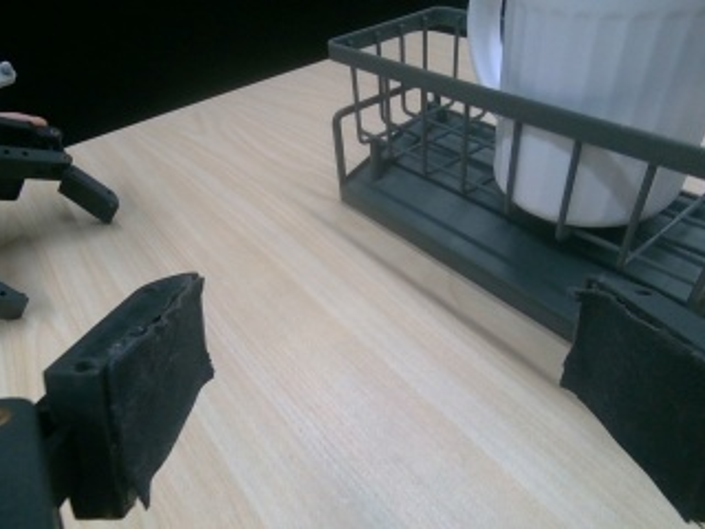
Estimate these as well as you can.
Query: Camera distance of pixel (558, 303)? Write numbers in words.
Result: twenty-two centimetres
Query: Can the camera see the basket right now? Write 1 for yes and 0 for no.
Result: 1
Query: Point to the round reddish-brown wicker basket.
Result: not in this picture
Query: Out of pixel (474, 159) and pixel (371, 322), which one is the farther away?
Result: pixel (474, 159)
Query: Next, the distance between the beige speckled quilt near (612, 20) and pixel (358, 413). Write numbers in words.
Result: no beige speckled quilt in view
